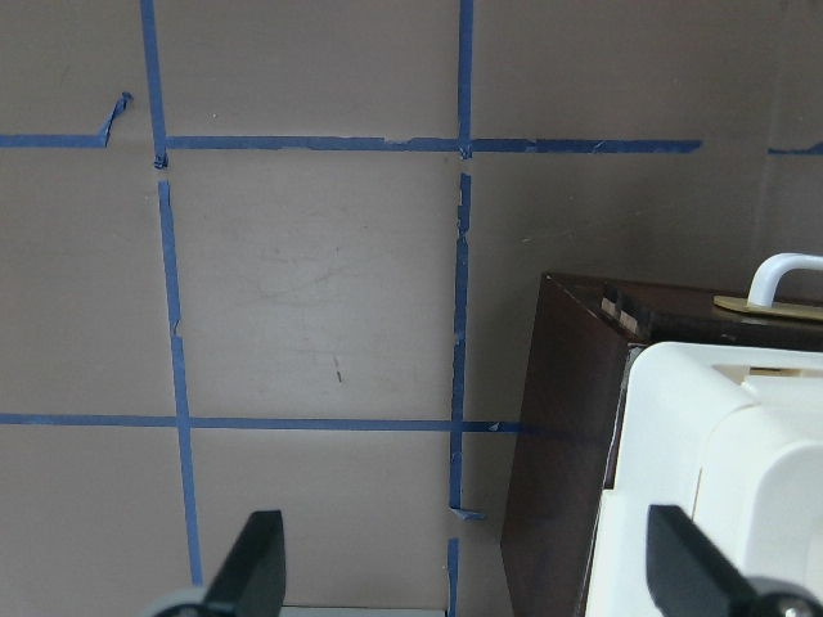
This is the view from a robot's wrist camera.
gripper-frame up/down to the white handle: up by 6.3 centimeters
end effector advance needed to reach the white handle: 19.0 centimeters
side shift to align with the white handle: right by 19.4 centimeters
